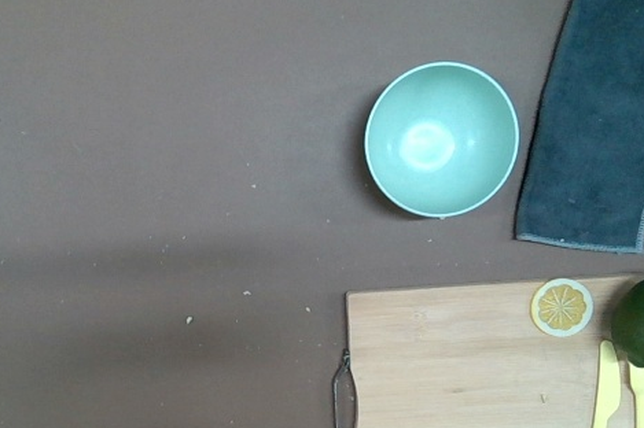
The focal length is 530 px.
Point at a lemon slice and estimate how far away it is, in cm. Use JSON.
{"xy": [563, 307], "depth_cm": 51.2}
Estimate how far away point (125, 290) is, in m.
0.547
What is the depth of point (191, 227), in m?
0.535
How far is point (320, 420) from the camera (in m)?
0.556
